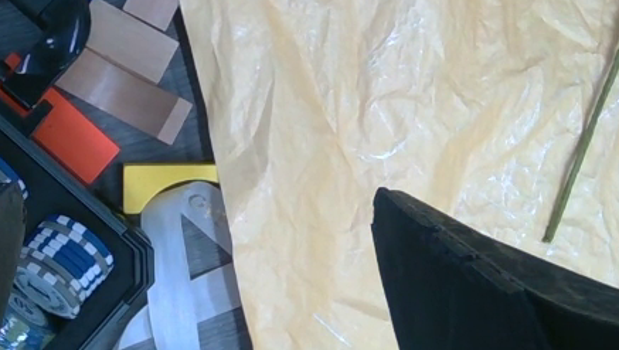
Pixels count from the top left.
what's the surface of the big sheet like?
crinkled and a bit shiny
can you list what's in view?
there's a big pale yellow sheet, a thin green stem, a black tray with blue and white round pieces, a yellow piece, a red-orange piece, some tan strips, a translucent whitish strap and a shiny black object.
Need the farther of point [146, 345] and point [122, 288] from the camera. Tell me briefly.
I think point [146, 345].
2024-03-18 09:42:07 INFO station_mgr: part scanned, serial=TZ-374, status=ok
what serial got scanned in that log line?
the scanned serial was TZ-374.
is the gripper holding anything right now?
nothing that i can see
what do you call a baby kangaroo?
a joey
